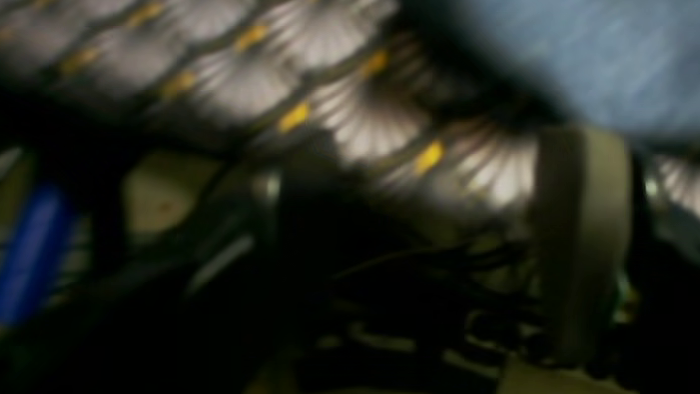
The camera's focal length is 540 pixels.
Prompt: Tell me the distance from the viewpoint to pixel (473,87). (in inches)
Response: Depth: 5.1 in.

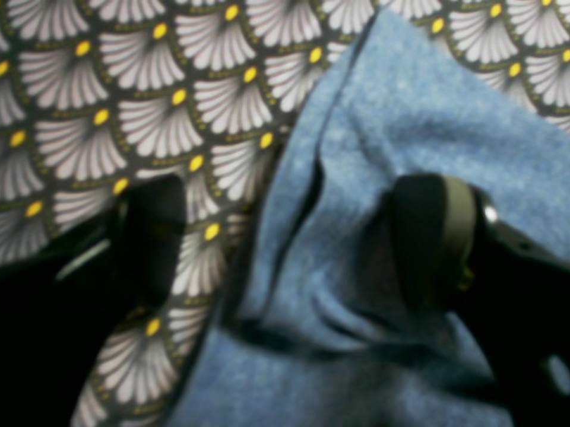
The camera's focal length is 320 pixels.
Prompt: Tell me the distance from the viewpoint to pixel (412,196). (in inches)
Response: Depth: 3.4 in.

